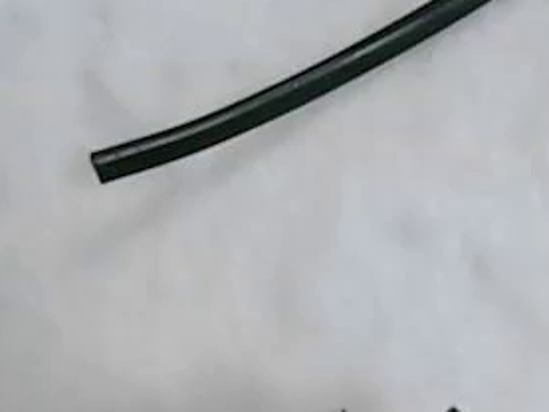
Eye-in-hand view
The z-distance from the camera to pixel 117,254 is 137 millimetres.
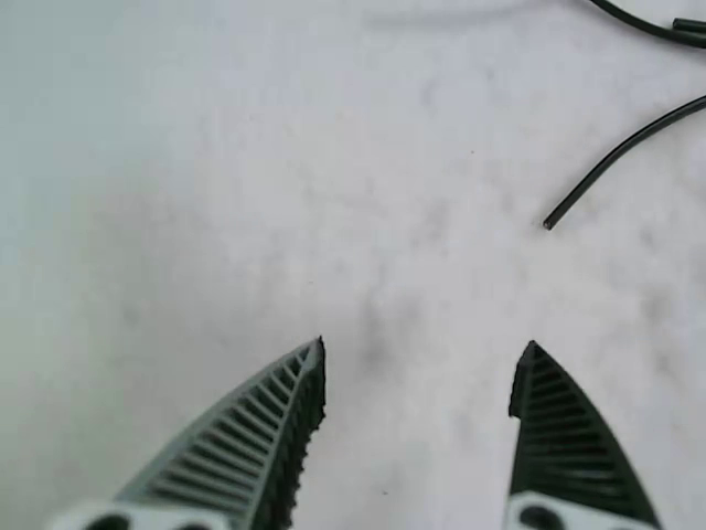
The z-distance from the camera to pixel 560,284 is 150 millimetres.
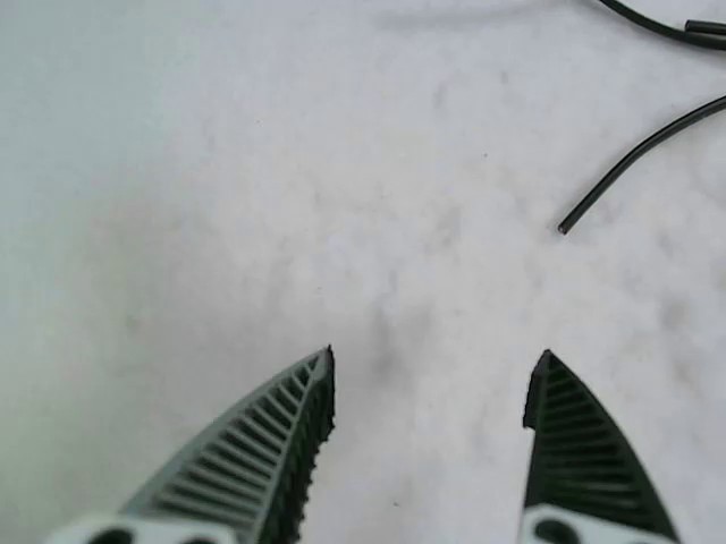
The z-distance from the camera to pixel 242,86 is 179 millimetres.
